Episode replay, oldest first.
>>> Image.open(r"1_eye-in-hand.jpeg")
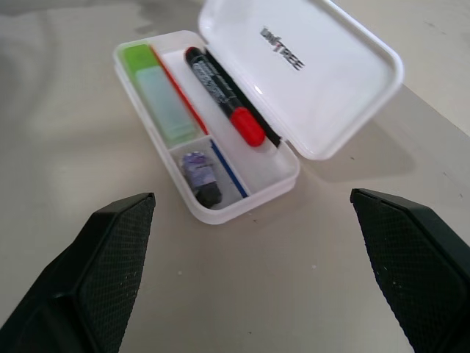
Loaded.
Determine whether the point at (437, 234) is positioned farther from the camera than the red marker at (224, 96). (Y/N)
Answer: N
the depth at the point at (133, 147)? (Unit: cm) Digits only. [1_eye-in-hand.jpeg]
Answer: 22.0
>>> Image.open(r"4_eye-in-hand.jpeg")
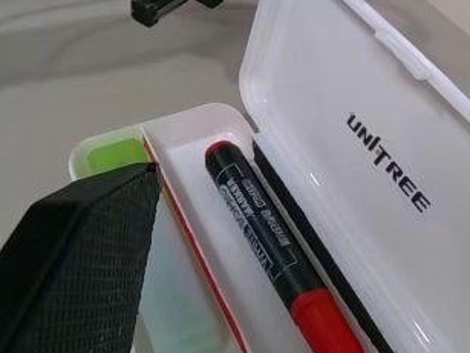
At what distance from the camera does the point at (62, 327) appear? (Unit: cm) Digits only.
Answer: 7.0
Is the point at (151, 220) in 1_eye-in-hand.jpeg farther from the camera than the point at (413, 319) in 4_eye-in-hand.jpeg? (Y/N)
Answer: N
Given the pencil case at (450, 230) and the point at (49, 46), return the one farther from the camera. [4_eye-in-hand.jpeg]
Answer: point at (49, 46)
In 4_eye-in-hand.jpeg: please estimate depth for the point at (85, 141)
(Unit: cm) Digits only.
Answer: 30.4
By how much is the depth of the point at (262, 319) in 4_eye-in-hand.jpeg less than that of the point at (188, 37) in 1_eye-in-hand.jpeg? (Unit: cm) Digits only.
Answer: 4.7
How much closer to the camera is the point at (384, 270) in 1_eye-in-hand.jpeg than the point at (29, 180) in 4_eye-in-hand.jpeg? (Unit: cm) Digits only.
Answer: 22.3
